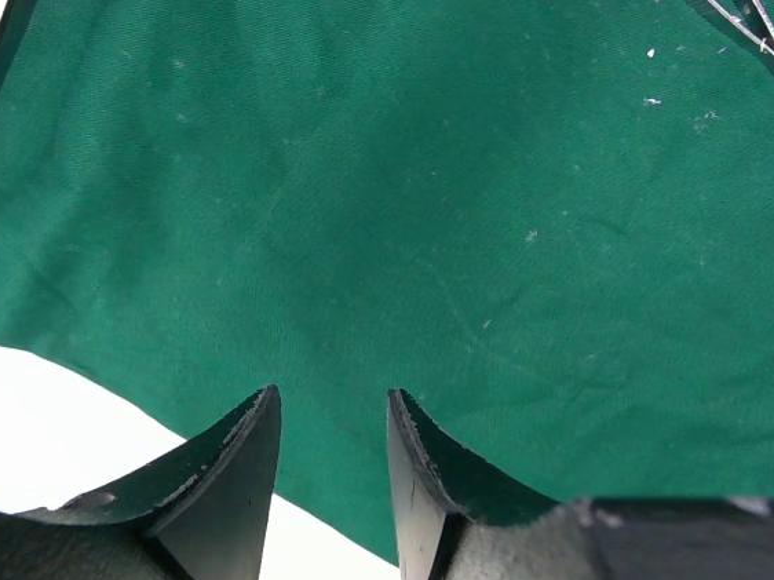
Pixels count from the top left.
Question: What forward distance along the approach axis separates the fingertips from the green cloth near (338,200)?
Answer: Roughly 9.5 centimeters.

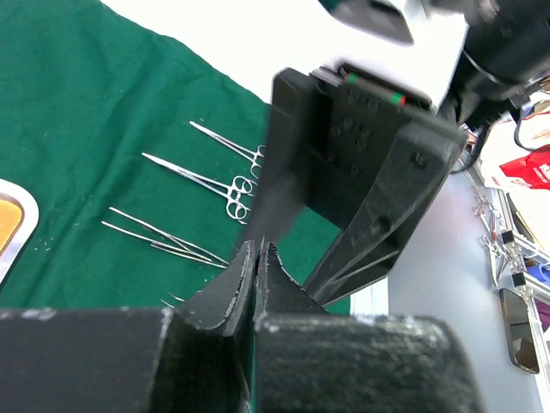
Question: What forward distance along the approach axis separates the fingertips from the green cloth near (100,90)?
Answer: Roughly 31.9 centimeters.

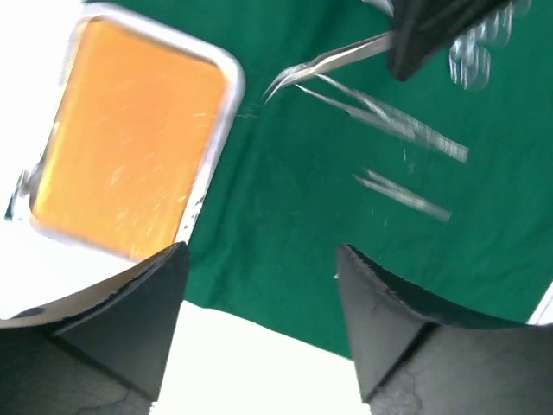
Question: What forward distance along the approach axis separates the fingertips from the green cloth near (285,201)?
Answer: Roughly 16.5 centimeters.

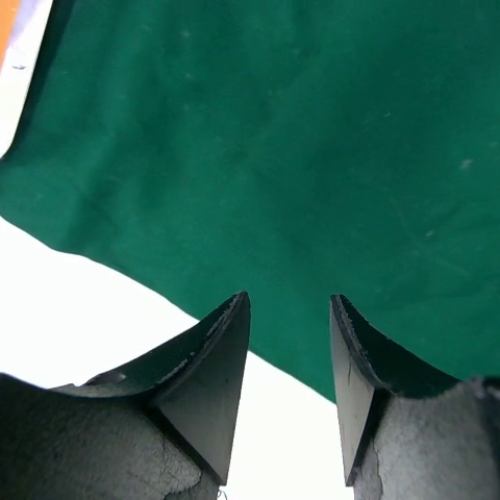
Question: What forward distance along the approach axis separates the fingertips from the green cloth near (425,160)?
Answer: Roughly 8.7 centimeters.

